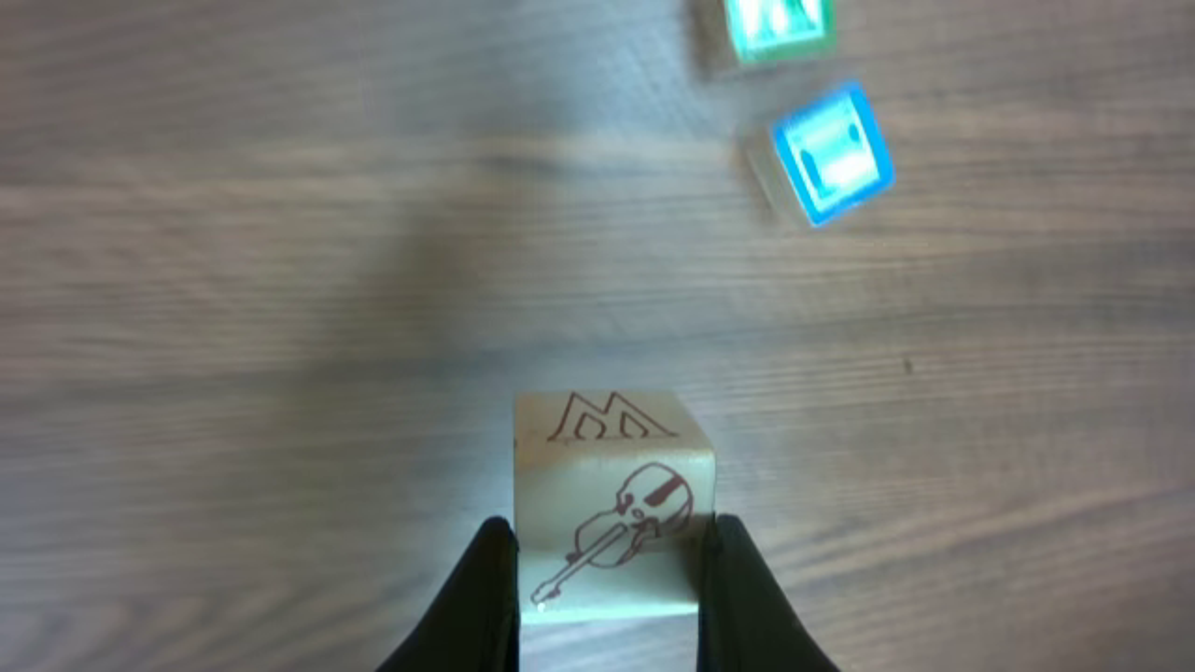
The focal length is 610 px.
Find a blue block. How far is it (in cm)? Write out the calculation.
Position in the image: (831, 150)
Opposite edges: (811, 106), (860, 203)
Size in pixels = √((860 − 811)² + (203 − 106)²) = 109 px
Real size ≈ 3.3 cm
Depth = focal length × real size / size in pixels = 610 × 3.3 / 109 = 18.5 cm
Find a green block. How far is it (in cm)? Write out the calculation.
Position in the image: (781, 28)
Opposite edges: (729, 31), (833, 31)
Size in pixels = 833 − 729 = 104 px
Real size ≈ 3.0 cm
Depth = focal length × real size / size in pixels = 610 × 3.0 / 104 = 17.6 cm
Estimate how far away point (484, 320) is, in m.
0.217
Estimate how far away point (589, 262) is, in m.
0.215
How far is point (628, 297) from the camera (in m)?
0.220
